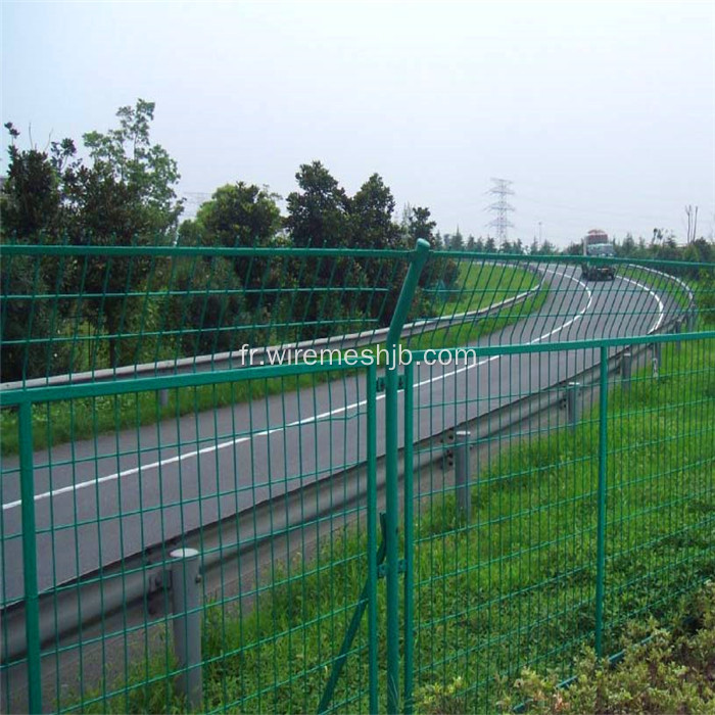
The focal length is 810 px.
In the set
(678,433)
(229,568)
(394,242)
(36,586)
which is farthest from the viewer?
(394,242)

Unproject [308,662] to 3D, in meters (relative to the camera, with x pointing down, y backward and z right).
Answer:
(1.59, -4.20, -0.25)

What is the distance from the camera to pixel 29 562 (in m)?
2.40

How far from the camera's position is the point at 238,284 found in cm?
346

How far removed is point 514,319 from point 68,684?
279 cm

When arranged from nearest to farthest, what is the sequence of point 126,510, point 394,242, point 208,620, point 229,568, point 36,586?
point 36,586 → point 229,568 → point 208,620 → point 126,510 → point 394,242

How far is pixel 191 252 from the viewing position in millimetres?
2738

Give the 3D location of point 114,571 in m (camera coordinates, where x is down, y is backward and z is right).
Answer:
(0.75, -2.84, -0.85)

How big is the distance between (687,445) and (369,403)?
289 cm

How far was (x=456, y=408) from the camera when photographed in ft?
11.9

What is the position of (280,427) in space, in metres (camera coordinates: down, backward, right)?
(0.26, -2.95, -0.28)

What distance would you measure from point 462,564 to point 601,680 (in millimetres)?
875

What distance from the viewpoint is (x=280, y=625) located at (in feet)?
12.8

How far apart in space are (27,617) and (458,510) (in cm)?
194

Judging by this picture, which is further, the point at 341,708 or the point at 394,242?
the point at 394,242

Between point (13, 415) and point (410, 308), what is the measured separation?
5.05 feet

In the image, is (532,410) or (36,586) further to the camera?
(532,410)

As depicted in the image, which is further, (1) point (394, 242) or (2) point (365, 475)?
(1) point (394, 242)

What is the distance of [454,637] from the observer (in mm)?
4234

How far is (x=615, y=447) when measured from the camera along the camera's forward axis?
461 centimetres

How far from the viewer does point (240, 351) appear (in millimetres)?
3137

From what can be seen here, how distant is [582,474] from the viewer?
437 cm

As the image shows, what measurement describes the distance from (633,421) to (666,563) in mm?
1019
